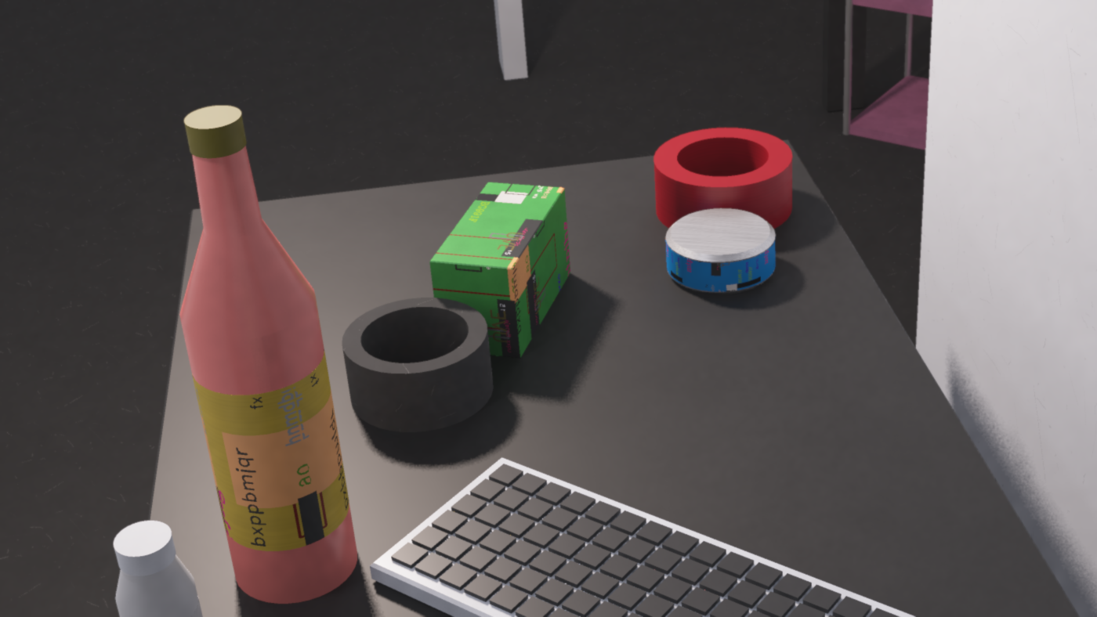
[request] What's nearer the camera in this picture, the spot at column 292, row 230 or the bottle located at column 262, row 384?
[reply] The bottle located at column 262, row 384 is closer to the camera.
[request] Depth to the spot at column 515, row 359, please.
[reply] Close to 1.21 metres.
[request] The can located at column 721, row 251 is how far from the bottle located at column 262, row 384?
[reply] The distance is about 0.46 metres.
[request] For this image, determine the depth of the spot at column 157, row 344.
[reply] It's about 2.48 metres away.
